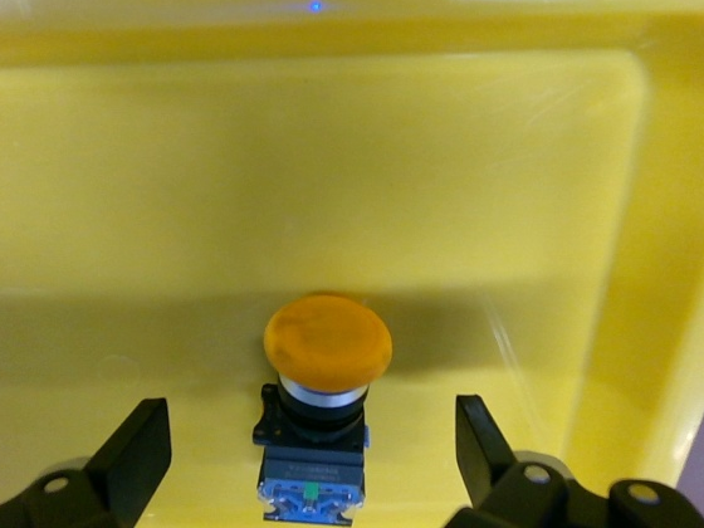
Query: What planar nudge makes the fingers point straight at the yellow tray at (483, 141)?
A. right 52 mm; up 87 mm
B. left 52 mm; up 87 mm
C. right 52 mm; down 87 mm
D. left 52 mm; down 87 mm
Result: A
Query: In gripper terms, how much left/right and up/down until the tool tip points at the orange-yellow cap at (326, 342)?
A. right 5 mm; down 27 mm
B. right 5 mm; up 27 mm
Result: B
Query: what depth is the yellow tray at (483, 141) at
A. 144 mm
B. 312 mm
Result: A
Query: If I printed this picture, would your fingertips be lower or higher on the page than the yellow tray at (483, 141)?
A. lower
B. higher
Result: A
